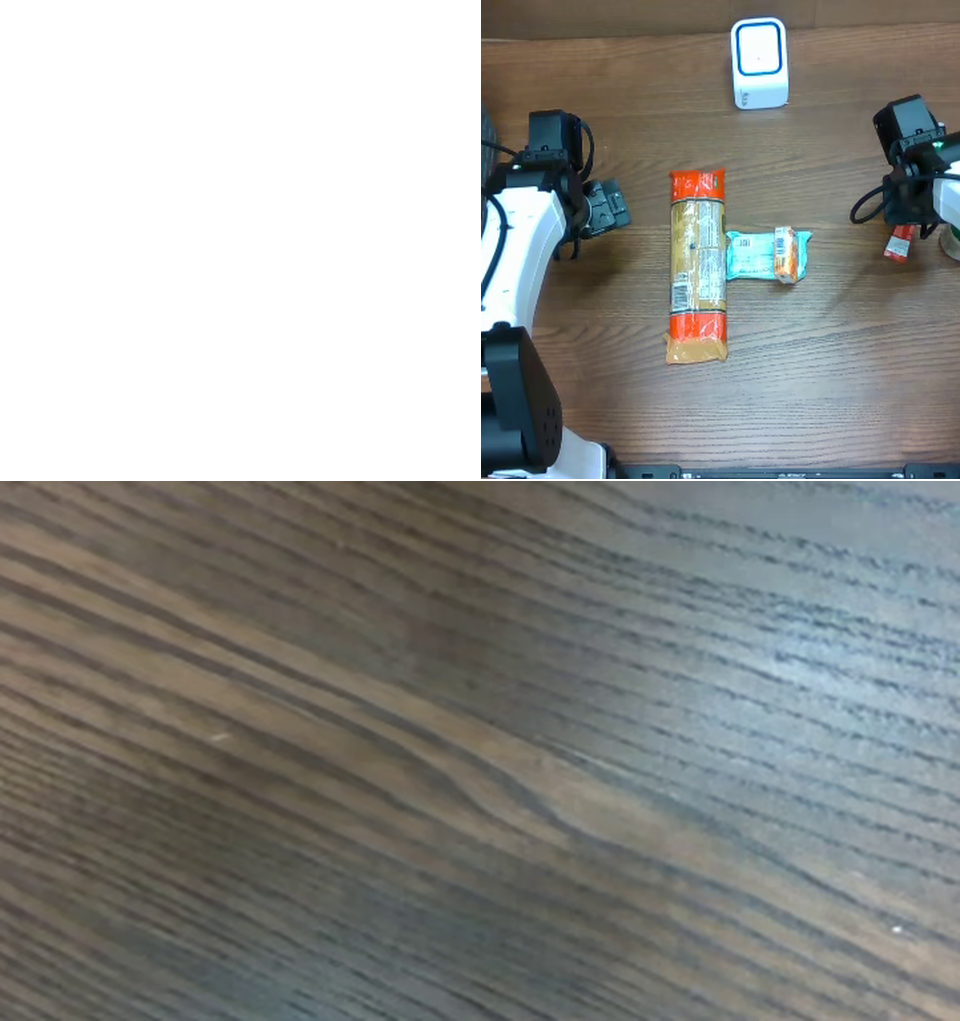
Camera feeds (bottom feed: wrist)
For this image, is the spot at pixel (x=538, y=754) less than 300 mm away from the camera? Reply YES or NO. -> YES
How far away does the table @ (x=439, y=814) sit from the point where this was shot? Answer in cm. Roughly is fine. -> roughly 18 cm
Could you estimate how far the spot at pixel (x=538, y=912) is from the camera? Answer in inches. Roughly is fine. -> roughly 7 in
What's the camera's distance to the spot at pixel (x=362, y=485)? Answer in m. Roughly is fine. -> roughly 0.18 m
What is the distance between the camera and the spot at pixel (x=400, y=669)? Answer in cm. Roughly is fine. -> roughly 18 cm
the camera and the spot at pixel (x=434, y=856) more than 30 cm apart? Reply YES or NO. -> NO
